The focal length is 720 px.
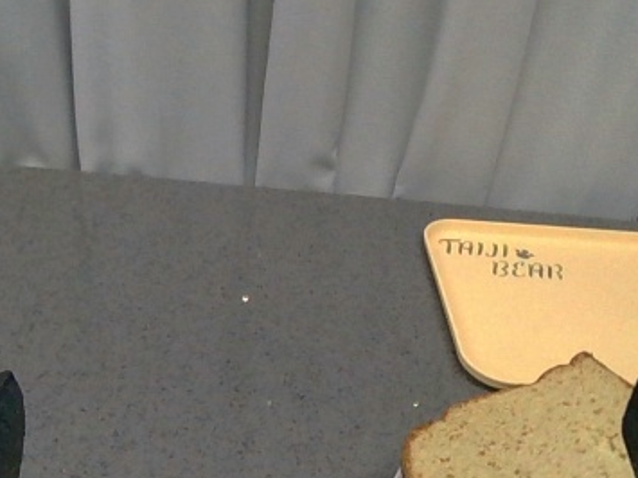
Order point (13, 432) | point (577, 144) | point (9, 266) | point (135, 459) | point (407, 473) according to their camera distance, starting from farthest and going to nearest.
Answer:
point (577, 144) > point (9, 266) > point (135, 459) > point (407, 473) > point (13, 432)

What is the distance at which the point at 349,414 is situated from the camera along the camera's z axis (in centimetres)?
47.9

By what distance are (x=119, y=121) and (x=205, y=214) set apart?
0.133 m

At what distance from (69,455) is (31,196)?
34.4 centimetres

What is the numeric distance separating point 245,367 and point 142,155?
31.3 cm

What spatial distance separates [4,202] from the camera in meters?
0.669

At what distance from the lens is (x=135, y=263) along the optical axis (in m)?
0.606

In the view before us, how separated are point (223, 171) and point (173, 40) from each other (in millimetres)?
143

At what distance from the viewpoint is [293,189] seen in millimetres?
752

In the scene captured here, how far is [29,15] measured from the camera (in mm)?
660

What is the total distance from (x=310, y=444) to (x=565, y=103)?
0.431 m

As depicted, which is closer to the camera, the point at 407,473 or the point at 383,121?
the point at 407,473

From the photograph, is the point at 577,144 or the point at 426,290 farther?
the point at 577,144

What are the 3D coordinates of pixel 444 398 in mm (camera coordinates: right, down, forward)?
(87, 111, 505)

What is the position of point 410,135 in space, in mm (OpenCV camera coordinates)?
(88, -100, 717)

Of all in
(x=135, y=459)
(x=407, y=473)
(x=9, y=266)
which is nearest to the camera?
(x=407, y=473)

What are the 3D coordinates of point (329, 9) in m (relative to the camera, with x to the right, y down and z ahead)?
(0.008, -0.202, 0.646)

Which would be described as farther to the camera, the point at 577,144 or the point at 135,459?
the point at 577,144

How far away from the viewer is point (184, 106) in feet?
2.305

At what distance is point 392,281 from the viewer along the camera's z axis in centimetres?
62.7

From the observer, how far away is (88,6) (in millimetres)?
645

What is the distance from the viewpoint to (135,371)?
490 mm

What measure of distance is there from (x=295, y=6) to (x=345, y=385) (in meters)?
0.342
